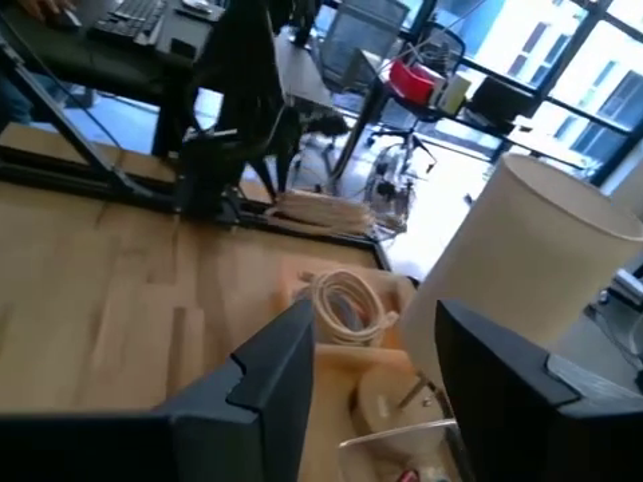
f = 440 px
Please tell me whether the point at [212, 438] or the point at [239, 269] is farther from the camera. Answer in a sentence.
From the camera's viewpoint, the farther of the point at [212, 438] and the point at [239, 269] is the point at [239, 269].

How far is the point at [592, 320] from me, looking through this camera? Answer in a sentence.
Along the camera's viewing axis, the point at [592, 320] is 117.2 inches out.

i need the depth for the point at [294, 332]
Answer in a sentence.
Seen from the camera, the point at [294, 332] lies at a depth of 3.3 inches.

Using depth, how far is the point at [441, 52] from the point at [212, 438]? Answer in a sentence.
Going straight from the point at [441, 52] to the point at [212, 438] covers 125.4 inches.

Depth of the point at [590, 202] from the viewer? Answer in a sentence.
The distance between the camera and the point at [590, 202] comes out to 17.4 inches.

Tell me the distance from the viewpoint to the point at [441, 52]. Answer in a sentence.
From where the picture was taken, the point at [441, 52] is about 112.1 inches away.

